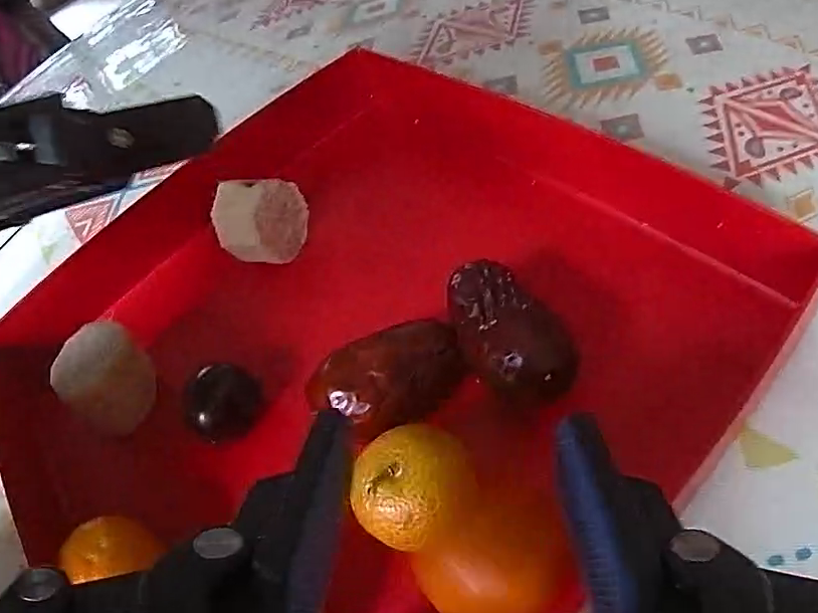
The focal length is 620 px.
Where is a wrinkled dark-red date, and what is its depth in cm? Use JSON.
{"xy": [518, 345], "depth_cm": 16.4}
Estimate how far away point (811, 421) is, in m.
0.156
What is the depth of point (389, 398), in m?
0.166
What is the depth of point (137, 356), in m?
0.202
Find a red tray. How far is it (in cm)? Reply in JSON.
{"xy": [685, 290], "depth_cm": 19.4}
